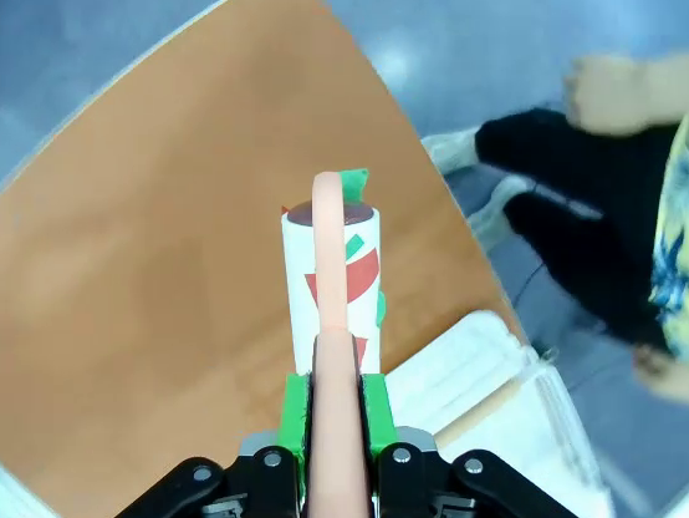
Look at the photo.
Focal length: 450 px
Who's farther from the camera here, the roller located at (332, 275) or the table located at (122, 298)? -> table
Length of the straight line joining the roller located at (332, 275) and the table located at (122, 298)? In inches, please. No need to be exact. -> 12
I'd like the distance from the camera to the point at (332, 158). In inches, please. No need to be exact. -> 16
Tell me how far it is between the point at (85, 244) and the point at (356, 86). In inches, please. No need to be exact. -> 11
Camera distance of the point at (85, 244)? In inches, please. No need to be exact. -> 14
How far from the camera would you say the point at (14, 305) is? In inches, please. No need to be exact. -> 14
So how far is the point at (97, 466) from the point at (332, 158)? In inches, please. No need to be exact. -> 16
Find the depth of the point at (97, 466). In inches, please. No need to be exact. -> 16
